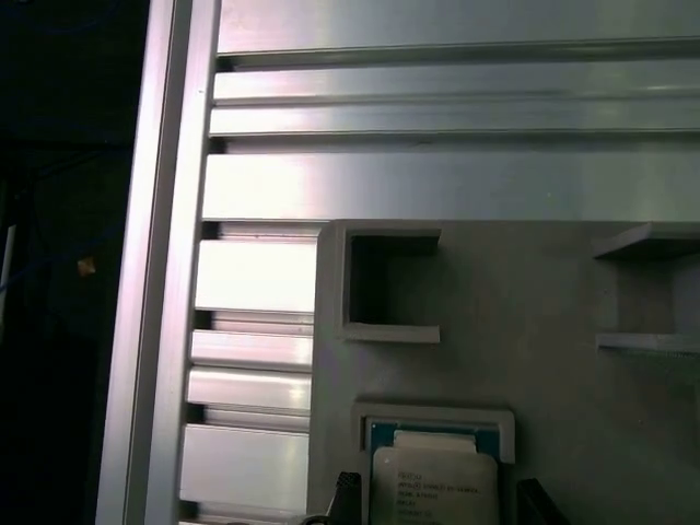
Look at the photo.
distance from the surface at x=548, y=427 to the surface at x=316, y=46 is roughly 17.1 cm
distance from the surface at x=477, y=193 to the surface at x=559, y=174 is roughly 3.5 cm
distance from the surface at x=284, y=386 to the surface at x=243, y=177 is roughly 8.8 cm
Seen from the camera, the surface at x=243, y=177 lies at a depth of 18.2 cm.
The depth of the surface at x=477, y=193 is 17.6 cm.
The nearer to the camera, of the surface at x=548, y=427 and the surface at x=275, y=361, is the surface at x=548, y=427.
